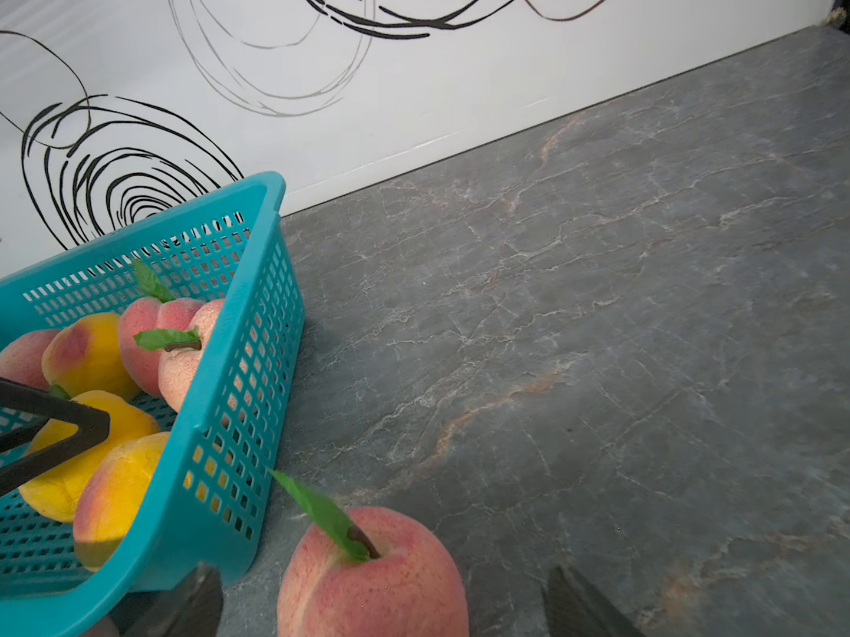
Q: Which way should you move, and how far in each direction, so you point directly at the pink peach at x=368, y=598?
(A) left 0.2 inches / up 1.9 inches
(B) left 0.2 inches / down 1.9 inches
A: (B)
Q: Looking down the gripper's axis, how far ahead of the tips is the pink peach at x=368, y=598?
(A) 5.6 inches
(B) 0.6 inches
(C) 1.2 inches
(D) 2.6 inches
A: (B)
